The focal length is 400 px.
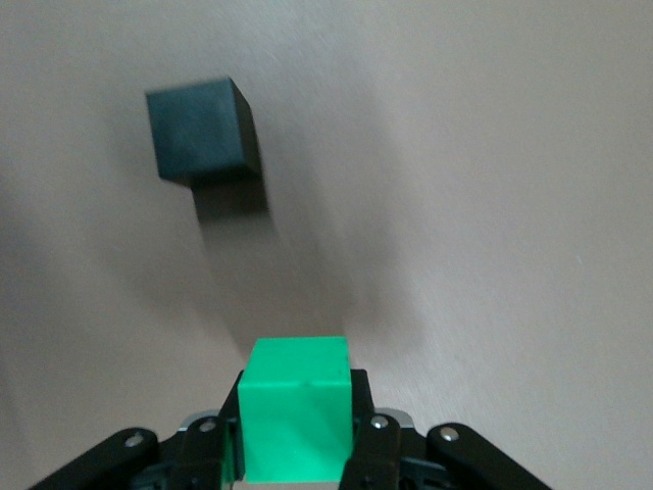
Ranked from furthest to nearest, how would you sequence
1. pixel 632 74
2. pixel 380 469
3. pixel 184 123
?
pixel 632 74 → pixel 184 123 → pixel 380 469

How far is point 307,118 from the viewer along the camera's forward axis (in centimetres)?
18.3

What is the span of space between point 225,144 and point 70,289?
0.112 m

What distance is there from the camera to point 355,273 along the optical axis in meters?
0.183

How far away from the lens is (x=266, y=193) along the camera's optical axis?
0.183m

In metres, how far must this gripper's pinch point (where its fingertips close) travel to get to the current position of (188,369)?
0.060

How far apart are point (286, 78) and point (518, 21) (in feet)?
0.362

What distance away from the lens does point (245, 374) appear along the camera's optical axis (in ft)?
0.407

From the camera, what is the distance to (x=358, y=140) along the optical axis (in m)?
0.183

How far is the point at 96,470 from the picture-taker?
0.315 ft

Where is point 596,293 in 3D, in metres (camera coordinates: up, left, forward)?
(-0.022, -0.123, 0.180)

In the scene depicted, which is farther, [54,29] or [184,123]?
[54,29]

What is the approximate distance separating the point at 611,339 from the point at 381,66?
0.165 meters

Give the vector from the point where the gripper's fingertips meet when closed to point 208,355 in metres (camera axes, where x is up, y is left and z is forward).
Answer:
(0.008, 0.046, 0.021)

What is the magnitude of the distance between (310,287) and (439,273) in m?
0.060

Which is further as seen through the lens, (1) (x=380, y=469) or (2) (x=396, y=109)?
(2) (x=396, y=109)

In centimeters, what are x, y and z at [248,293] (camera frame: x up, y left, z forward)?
(-2.2, 3.8, 18.4)

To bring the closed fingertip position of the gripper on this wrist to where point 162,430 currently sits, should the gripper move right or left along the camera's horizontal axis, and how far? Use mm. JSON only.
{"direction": "left", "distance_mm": 68}

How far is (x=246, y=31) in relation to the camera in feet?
0.601

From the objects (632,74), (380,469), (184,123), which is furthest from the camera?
(632,74)

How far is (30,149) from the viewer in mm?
187

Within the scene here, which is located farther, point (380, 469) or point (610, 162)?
point (610, 162)

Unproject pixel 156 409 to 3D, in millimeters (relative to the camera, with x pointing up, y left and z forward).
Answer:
(-77, 82, 186)

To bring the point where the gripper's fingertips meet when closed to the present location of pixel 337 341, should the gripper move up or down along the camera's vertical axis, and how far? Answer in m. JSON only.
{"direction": "up", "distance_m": 0.024}

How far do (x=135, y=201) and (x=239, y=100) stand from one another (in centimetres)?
7.5

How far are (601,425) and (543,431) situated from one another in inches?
1.05

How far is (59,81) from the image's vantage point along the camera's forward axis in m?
0.186
